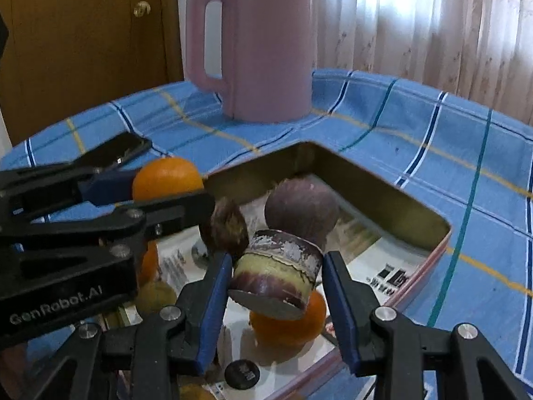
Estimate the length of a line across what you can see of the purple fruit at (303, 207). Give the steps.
Physical size ≈ 4.9 cm
Edge pixels: (269, 194), (337, 221)
Apparent size = √((337 - 269)² + (221 - 194)²) = 73 px
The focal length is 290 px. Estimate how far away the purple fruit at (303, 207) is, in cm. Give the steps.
Depth = focal length · physical size / apparent size = 290 · 4.9 / 73 = 19.5 cm
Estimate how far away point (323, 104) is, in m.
0.437
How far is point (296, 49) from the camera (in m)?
0.350
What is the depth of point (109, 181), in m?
0.137
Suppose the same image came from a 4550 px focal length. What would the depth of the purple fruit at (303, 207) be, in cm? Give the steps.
Depth = focal length · physical size / apparent size = 4550 · 4.9 / 73 = 305.4 cm
